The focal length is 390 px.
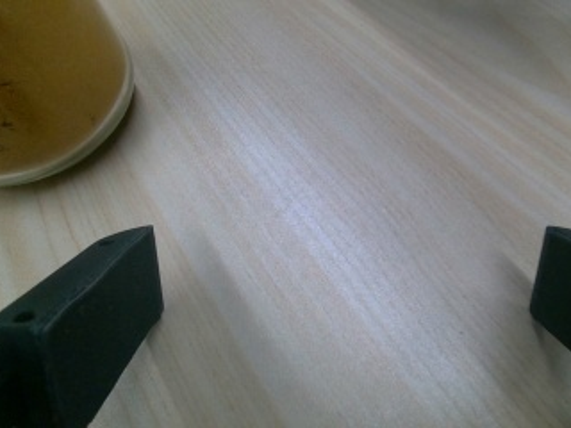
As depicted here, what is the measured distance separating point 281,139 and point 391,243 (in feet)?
0.213

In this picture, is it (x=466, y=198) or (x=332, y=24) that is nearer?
(x=466, y=198)

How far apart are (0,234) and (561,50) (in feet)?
0.855

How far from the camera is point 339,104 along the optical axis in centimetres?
17.4

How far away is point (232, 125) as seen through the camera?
0.568 ft

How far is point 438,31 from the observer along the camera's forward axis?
0.191 metres

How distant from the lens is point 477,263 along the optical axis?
0.438 feet

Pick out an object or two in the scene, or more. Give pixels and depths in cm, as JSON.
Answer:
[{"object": "amber jar", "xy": [16, 91], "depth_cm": 13.6}]

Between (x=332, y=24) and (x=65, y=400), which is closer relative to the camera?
(x=65, y=400)

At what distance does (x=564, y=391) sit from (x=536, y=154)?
90mm

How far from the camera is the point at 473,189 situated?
147mm

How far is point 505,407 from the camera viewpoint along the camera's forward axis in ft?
0.366

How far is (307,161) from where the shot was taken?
161 mm

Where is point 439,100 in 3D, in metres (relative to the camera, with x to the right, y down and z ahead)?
(0.069, -0.051, 0.170)

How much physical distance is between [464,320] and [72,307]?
113mm

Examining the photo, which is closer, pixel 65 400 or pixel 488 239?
pixel 65 400

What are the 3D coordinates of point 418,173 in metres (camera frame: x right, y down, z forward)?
(0.054, -0.016, 0.153)

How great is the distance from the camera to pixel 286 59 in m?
0.190
